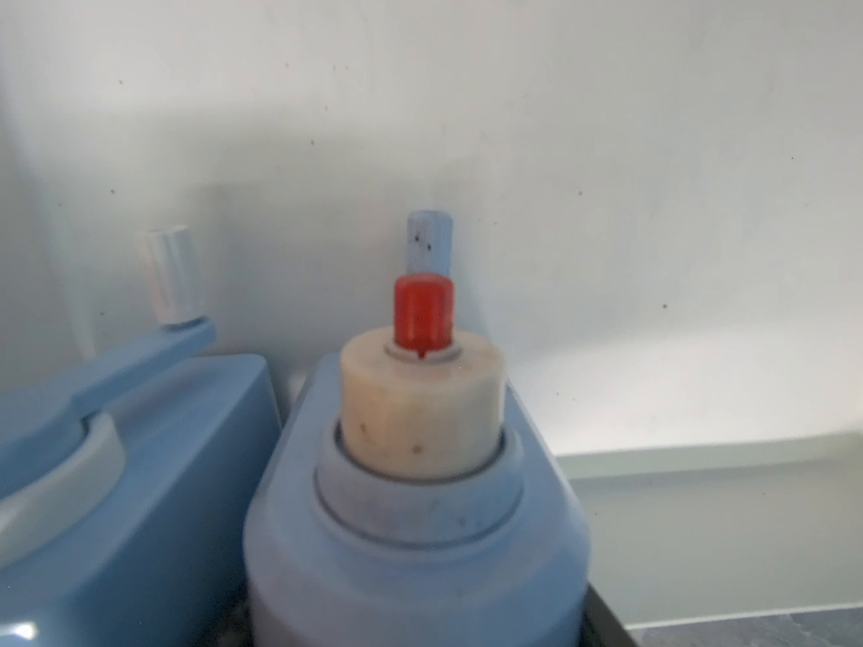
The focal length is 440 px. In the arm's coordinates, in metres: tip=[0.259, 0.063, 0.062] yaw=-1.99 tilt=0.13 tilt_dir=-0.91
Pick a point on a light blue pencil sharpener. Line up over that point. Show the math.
Light blue pencil sharpener: pixel (22, 556)
Where the gripper would land: (407, 440)
Error right in the image ≈ -0.055 m
Error up in the image ≈ 0.032 m (measured in the arm's xy plane; from this camera angle, the point appears below the landing spot)
Image right, in the arm's axes = (cos(yaw), sin(yaw)) = (cos(-1.99), sin(-1.99)) = (-0.407, -0.913)
Image up, in the arm's axes = (-sin(yaw), cos(yaw)) = (0.913, -0.407)
Move = error right * image right + error up * image up = -0.055 * (-0.407, -0.913) + 0.032 * (0.913, -0.407) = (0.052, 0.037) m
Target = tip + move = (0.259, 0.063) + (0.052, 0.037) = (0.311, 0.100) m
Distance to move = sqrt(0.052^2 + 0.037^2) = 0.064 m
Lined up before moving (within 0.02 m)? 0.064 >= 0.02, so no
